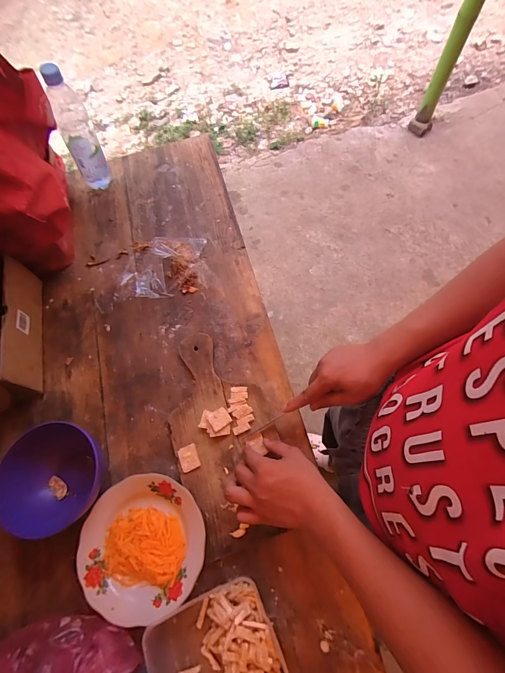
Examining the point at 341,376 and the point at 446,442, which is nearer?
the point at 446,442

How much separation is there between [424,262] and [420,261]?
18 mm

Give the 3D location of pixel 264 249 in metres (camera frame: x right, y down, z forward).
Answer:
(0.062, -0.445, 1.590)

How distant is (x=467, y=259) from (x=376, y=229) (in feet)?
1.490

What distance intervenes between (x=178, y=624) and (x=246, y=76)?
8.828 feet

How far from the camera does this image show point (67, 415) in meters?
0.547

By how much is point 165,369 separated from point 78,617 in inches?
14.35

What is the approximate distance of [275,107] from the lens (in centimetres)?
196.6

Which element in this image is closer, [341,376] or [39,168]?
[341,376]

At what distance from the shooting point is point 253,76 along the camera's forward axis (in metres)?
2.068

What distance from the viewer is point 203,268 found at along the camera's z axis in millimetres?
642

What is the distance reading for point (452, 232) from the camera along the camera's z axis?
59.87 inches

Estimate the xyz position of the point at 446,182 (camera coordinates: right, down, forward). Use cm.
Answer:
(102.8, -81.6, 163.9)

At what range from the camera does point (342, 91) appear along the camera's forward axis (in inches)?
78.83

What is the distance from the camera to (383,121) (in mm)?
1827

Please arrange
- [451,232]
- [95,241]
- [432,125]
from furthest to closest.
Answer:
[432,125], [451,232], [95,241]

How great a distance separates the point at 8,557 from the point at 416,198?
1978mm

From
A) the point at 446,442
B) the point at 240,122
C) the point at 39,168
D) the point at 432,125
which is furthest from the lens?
the point at 240,122

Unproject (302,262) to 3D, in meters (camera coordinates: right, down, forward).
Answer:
(0.248, -0.368, 1.549)

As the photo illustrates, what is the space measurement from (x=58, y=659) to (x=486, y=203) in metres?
2.192

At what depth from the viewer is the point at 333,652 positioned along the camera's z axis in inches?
16.24

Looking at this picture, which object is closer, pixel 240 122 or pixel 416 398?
pixel 416 398

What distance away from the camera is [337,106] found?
1944mm
